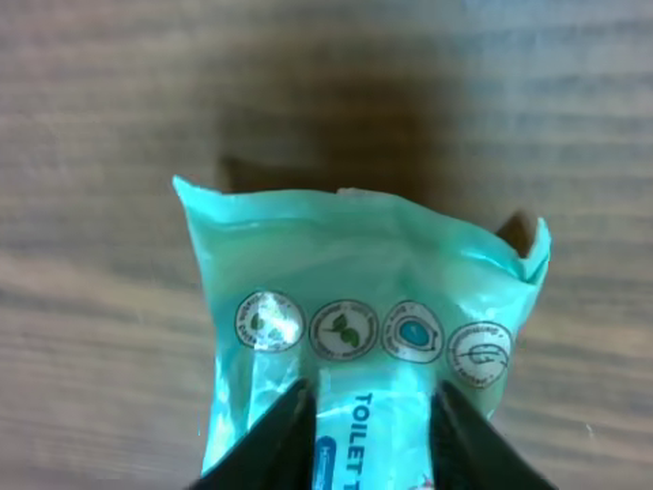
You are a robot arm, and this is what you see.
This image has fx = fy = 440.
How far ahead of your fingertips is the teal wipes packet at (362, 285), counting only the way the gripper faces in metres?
0.006 metres
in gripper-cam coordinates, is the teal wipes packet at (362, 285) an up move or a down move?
up
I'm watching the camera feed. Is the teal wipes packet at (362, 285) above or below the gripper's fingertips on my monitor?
above
